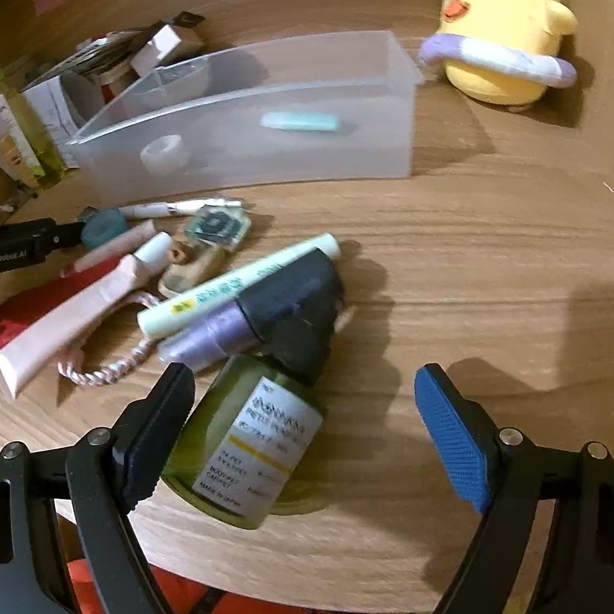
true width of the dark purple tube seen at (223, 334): 20 mm
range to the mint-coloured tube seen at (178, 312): 154 mm
